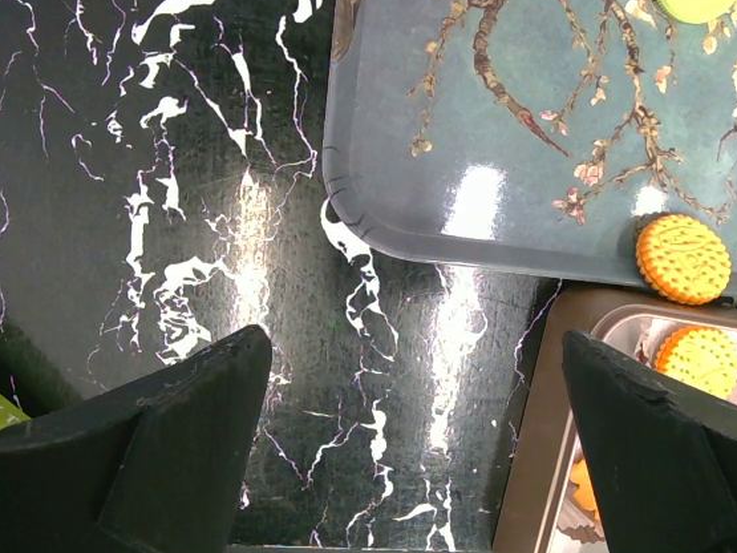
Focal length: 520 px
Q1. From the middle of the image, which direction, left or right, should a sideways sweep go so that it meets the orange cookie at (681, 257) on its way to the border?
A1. Right.

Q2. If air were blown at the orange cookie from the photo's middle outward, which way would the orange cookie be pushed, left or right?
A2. Right.

